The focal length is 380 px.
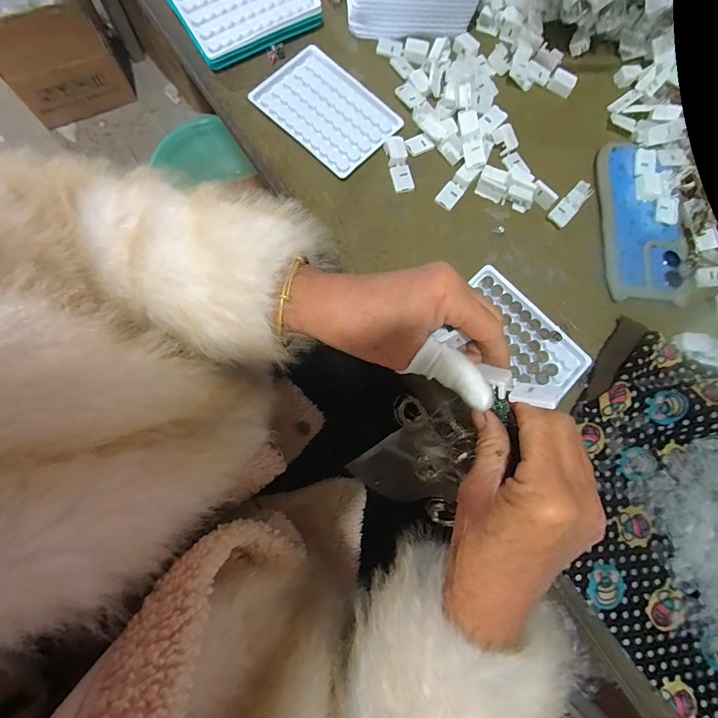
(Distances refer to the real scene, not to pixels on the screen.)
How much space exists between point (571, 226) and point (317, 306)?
30.2 centimetres

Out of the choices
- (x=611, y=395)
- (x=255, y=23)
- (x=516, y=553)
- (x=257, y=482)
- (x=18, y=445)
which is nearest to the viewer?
(x=18, y=445)

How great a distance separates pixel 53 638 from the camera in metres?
0.138

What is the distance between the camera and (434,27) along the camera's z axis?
402mm

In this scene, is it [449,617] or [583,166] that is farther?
[583,166]

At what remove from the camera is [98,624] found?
0.151m

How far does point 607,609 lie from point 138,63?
5.297 ft

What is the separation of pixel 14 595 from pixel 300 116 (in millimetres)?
415

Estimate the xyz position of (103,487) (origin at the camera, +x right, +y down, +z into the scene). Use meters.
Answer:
(-0.109, 0.055, 0.163)

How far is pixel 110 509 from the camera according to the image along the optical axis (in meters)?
0.163

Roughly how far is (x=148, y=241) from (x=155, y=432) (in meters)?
0.115

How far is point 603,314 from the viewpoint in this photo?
0.366 metres

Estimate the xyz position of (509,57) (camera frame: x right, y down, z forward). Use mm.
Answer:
(165, -330, 416)

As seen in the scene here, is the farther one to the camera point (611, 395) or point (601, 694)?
point (601, 694)

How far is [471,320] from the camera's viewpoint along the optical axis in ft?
0.720

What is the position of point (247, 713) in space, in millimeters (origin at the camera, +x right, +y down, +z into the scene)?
(-53, 168, 181)

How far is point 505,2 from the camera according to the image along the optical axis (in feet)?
1.355

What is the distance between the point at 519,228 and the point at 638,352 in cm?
16.0

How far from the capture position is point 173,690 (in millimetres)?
141

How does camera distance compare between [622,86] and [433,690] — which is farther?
[622,86]

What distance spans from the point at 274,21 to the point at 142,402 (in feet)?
1.351

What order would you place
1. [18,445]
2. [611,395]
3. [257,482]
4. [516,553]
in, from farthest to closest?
[611,395] > [257,482] > [516,553] > [18,445]

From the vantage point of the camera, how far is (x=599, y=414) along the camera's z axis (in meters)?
0.338
